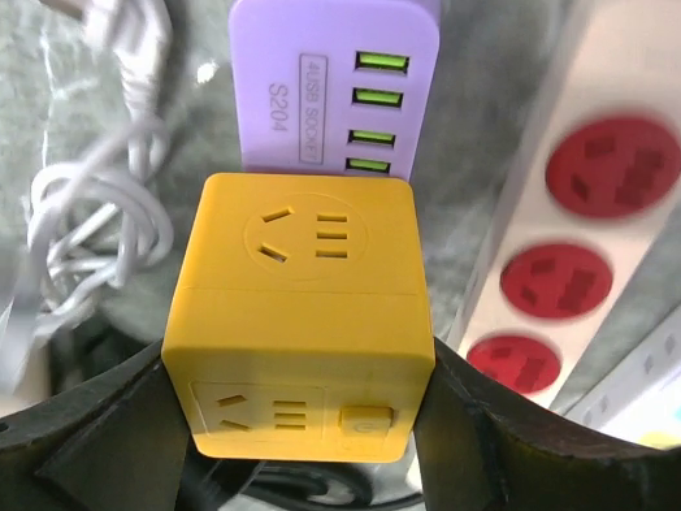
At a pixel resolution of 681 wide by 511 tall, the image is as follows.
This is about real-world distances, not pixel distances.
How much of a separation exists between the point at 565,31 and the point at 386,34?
0.229 feet

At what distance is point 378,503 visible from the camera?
33.5 cm

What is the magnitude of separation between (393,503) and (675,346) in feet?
0.679

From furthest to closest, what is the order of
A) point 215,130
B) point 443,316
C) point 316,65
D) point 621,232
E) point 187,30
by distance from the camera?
point 443,316 > point 215,130 > point 187,30 > point 621,232 > point 316,65

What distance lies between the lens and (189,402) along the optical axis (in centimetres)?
11.9

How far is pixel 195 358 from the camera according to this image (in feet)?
0.352

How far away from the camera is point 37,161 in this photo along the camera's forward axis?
255mm

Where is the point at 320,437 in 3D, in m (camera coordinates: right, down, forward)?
(-0.005, 0.046, 0.126)

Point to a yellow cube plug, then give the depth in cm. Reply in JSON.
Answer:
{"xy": [298, 315], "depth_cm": 11.1}

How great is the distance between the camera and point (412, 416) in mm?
120

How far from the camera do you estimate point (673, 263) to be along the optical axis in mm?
199

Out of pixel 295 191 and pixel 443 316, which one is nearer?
pixel 295 191

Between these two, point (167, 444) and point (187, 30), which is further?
point (187, 30)

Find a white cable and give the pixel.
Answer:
[103,211]

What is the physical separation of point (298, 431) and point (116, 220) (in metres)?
0.179

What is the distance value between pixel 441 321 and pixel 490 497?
0.575ft

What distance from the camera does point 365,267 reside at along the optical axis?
12.1 cm

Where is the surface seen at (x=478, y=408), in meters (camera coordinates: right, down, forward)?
(0.023, 0.026, 0.085)

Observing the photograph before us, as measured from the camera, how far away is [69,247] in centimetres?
26.1

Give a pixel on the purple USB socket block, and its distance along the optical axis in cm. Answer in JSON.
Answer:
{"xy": [337, 55], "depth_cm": 12.2}
